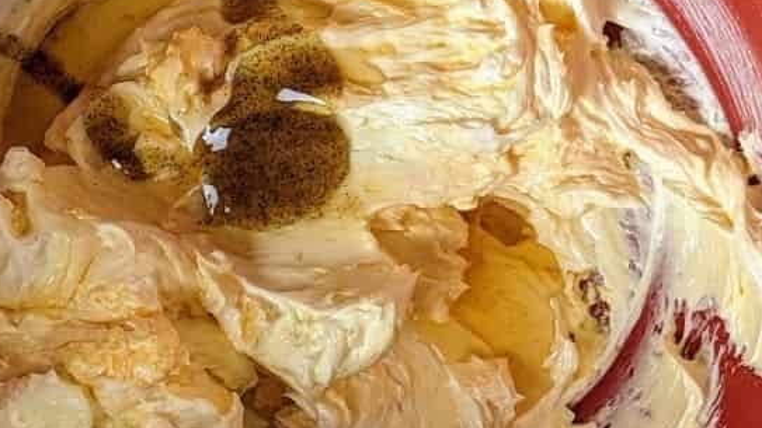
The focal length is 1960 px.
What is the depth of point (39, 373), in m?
0.32
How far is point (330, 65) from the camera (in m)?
0.34
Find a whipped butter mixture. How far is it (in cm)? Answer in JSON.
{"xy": [310, 214], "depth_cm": 35.1}
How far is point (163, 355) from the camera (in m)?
0.33
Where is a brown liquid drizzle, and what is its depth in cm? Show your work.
Position in the image: (275, 135)
Edge pixels: (254, 226), (298, 31)
Size in pixels = √((298 - 254)² + (226 - 31)²) = 200 px
Physical size ≈ 3.6 cm
Depth = focal length × physical size / size in pixels = 1960 × 3.6 / 200 = 35.3 cm
